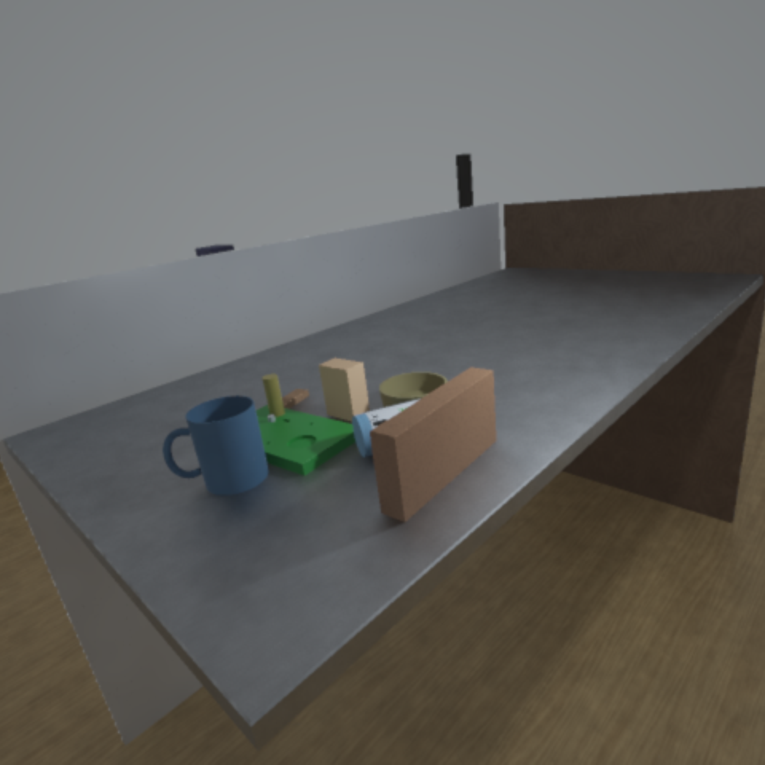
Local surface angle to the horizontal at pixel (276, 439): 0 degrees
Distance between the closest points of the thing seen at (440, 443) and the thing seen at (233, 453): 18 cm
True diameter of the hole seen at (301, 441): 4 cm
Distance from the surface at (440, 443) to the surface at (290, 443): 25 cm
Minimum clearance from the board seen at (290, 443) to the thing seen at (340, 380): 3 cm
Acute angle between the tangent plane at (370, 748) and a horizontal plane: 0 degrees
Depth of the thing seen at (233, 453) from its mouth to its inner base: 10 cm
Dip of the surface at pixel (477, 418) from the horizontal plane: 90 degrees
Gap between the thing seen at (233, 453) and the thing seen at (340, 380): 16 cm
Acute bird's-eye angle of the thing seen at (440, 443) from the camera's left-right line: 50 degrees
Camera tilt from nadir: 69 degrees
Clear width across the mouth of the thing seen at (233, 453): 8 cm
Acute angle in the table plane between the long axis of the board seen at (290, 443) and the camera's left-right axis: 38 degrees
